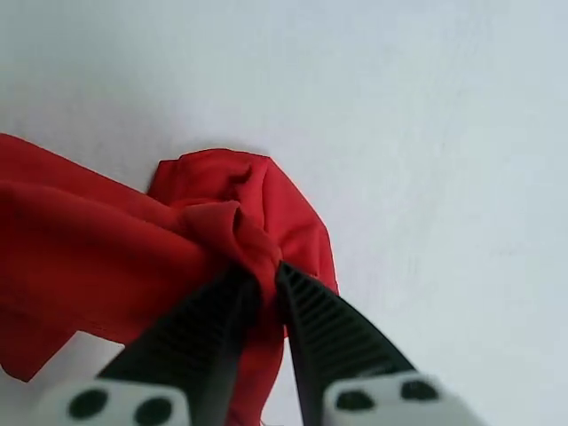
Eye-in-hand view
**ok so the spot at pixel x=157, y=98 and the spot at pixel x=368, y=363, which one is further away from the camera in this shot**
the spot at pixel x=157, y=98

**Tell me if the spot at pixel x=228, y=95 is nearer to the camera than 600 mm.**
yes

**Has the spot at pixel x=416, y=75 got more than 400 mm of space between it and the camera?**
no

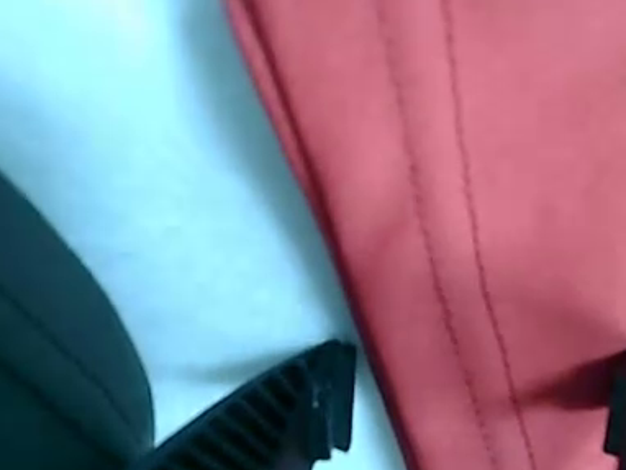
**ok so the spot at pixel x=553, y=442 and the spot at pixel x=538, y=48, which one is further away from the camera in this shot**
the spot at pixel x=553, y=442

**Tell me if the spot at pixel x=364, y=369 is nearer to the camera than 280 mm.**
yes

**Has the spot at pixel x=436, y=359 got more than 200 mm of space between it and the camera?**
no

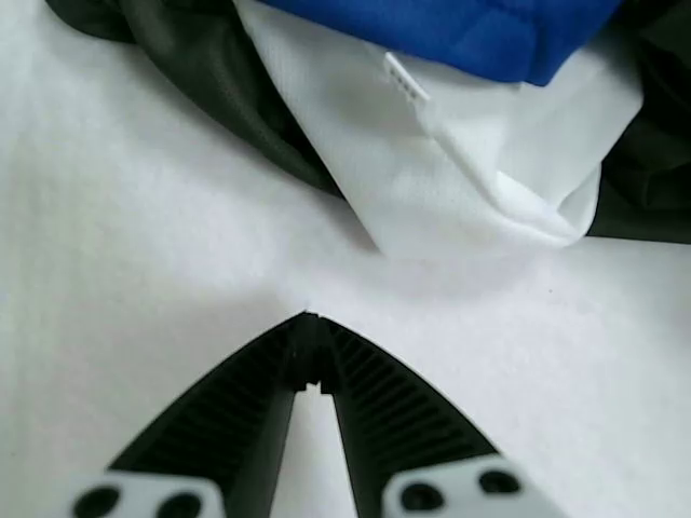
**ok so the spot at pixel x=236, y=57 and the spot at pixel x=75, y=499, which one is further away from the camera in this shot**
the spot at pixel x=236, y=57

**Tell me if the spot at pixel x=552, y=451 is nearer to the camera than 90 mm.**
no

**Has the spot at pixel x=324, y=465 got more than 300 mm of space between it and the camera?**
no

